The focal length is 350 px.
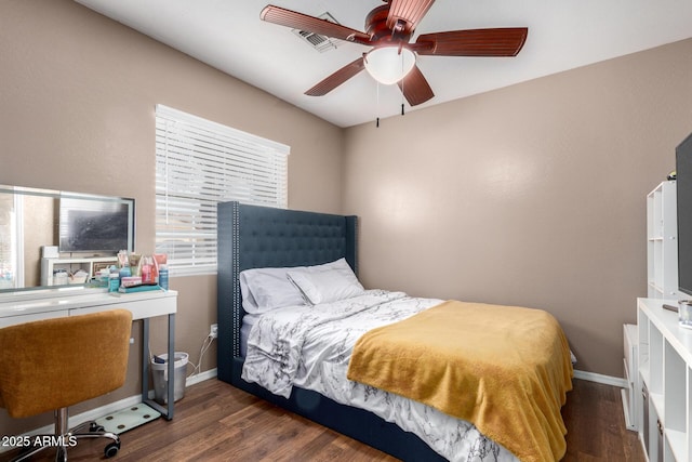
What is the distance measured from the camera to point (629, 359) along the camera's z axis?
7.29ft

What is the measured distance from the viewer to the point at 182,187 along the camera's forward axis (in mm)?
2816

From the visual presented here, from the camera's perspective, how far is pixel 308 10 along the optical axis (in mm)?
2248

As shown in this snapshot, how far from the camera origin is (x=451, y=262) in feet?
11.8

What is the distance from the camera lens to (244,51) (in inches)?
108

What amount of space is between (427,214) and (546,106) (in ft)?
4.83

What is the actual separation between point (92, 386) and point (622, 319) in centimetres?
363

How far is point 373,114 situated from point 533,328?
284cm

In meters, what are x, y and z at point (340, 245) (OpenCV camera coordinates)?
(-0.07, 0.17, 4.17)

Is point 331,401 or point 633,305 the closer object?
point 331,401

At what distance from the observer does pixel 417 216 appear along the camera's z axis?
3854 mm

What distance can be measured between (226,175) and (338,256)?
1626 millimetres

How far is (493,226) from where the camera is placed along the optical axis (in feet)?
11.0

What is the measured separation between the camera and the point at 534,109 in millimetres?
3162

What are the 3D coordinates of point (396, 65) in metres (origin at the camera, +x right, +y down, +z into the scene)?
(0.29, -0.94, 1.97)

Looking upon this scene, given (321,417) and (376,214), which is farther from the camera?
(376,214)

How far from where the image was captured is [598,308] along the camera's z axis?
2861 millimetres

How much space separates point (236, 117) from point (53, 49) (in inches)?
52.2

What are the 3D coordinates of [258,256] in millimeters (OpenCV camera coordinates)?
(-789, 235, 3137)

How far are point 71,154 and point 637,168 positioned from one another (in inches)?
161

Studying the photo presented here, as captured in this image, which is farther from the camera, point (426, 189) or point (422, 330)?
point (426, 189)

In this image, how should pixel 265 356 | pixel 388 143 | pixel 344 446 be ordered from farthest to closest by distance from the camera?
pixel 388 143 > pixel 265 356 > pixel 344 446

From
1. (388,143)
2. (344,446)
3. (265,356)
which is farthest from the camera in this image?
(388,143)
